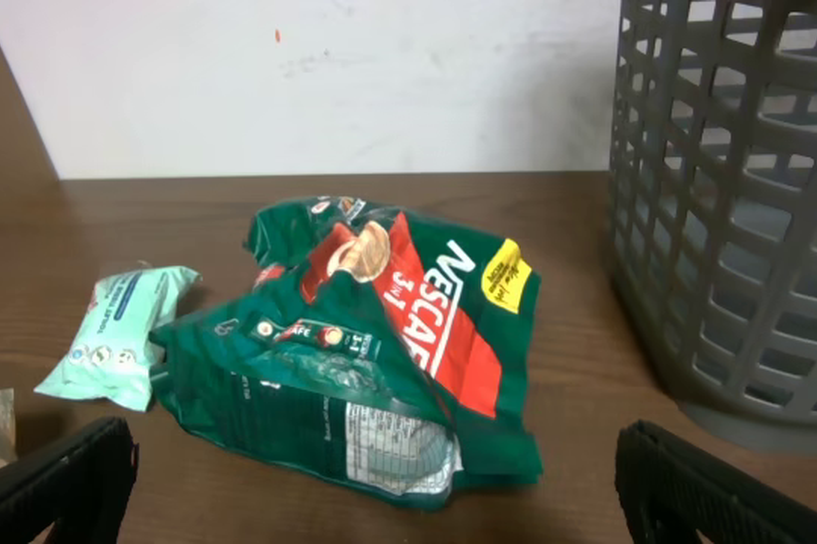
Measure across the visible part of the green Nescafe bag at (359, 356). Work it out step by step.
Physical size: about 17.8 cm
Edges: (324, 478), (402, 209)
Apparent size = sqrt((402 - 324)^2 + (478 - 209)^2) = 280 px
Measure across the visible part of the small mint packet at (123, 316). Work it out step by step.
Physical size: about 9.9 cm
Edges: (91, 397), (142, 269)
Apparent size = sqrt((142 - 91)^2 + (397 - 269)^2) = 138 px
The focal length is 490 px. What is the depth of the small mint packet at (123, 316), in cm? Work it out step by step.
Depth = focal length * physical size / apparent size = 490 * 9.9 / 138 = 35.2 cm
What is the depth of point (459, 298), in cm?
32.7
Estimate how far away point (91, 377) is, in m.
0.327
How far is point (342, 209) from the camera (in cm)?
34.1
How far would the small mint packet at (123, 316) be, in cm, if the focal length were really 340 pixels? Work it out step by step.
Depth = focal length * physical size / apparent size = 340 * 9.9 / 138 = 24.4 cm
